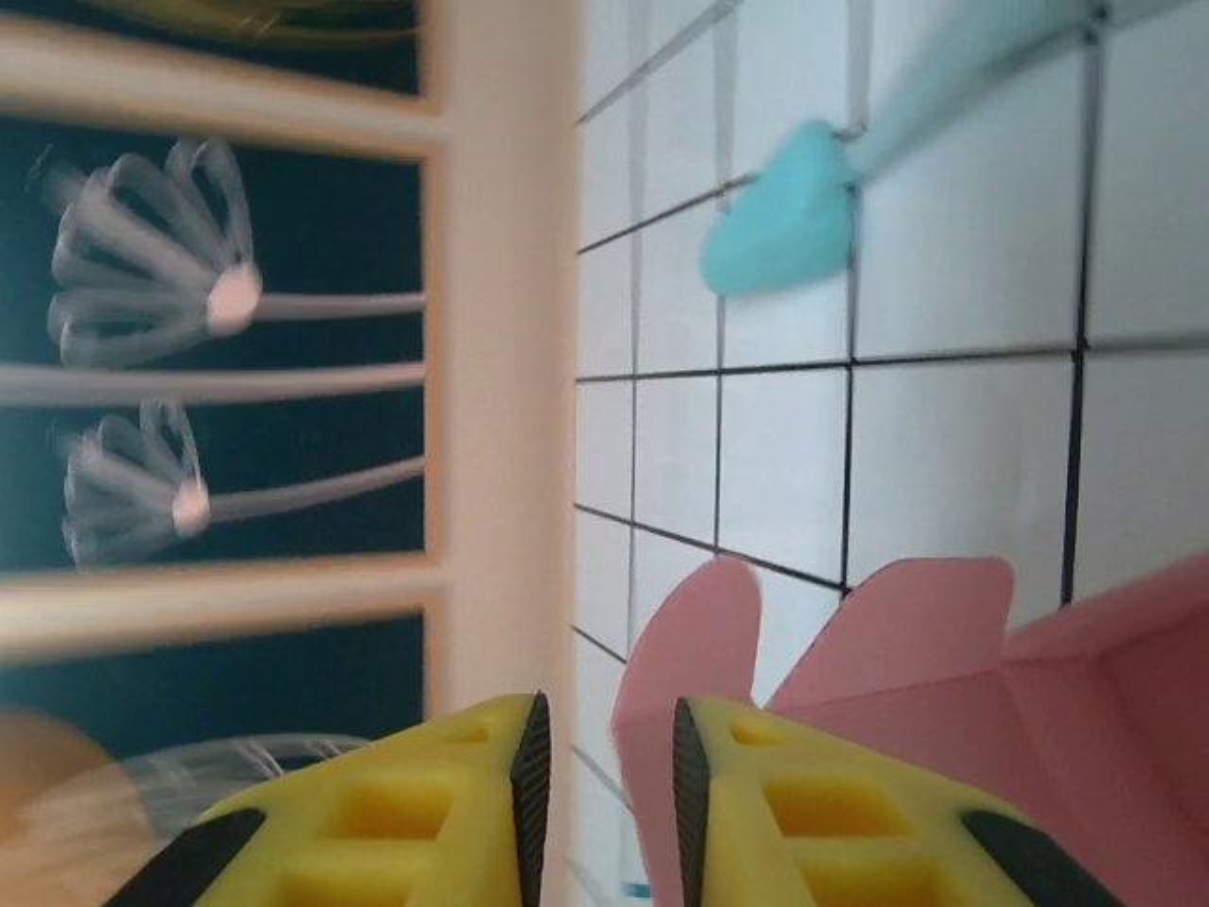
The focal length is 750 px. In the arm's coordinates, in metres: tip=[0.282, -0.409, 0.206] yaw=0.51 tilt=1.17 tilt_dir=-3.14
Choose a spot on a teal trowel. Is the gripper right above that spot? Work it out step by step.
Teal trowel: pixel (784, 225)
Spot straight below the gripper: right of the picture
Gap right in the picture ≈ -0.189 m
Gap up in the picture ≈ 0.141 m
Picture right, in the arm's axes = (cos(yaw), sin(yaw)) = (cos(0.51), sin(0.51)) = (0.873, 0.488)
Picture up, in the arm's axes = (-sin(yaw), cos(yaw)) = (-0.488, 0.873)
Move = gap right × picture right + gap up × picture up = -0.189 × (0.873, 0.488) + 0.141 × (-0.488, 0.873) = (-0.234, 0.031) m
Target = tip + move = (0.282, -0.409) + (-0.234, 0.031) = (0.048, -0.378) m
Distance to move = √((-0.234)² + 0.031²) = 0.236 m
Lined up (within 0.02 m)? 0.236 ≥ 0.02, so no
